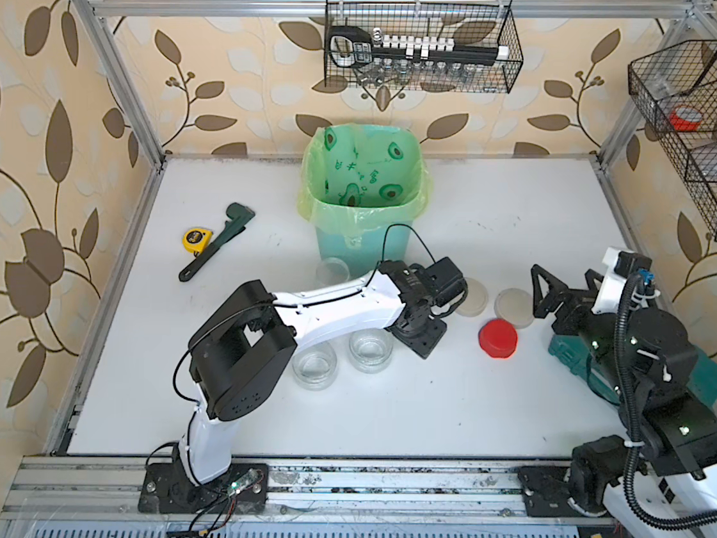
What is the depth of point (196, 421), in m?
0.56
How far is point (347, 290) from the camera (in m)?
0.57
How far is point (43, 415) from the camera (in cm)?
83.6
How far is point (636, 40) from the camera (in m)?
1.00
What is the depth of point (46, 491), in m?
0.76
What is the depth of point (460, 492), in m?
0.76
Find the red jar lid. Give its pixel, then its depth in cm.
(498, 337), 90.0 cm
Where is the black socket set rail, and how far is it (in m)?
(356, 45), 0.840 m
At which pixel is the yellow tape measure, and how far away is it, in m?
(194, 239), 1.036 m
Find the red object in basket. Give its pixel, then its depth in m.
(679, 124), 0.822 m
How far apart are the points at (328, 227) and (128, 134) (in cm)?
64.7
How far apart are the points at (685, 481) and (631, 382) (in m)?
0.10
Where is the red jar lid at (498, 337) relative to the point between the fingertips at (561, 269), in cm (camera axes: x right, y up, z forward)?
-4.2, -15.5, 17.6
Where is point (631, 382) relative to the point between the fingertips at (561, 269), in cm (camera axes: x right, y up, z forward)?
0.8, -10.9, -16.9
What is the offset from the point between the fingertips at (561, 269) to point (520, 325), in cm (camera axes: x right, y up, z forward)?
0.7, -13.5, 19.2
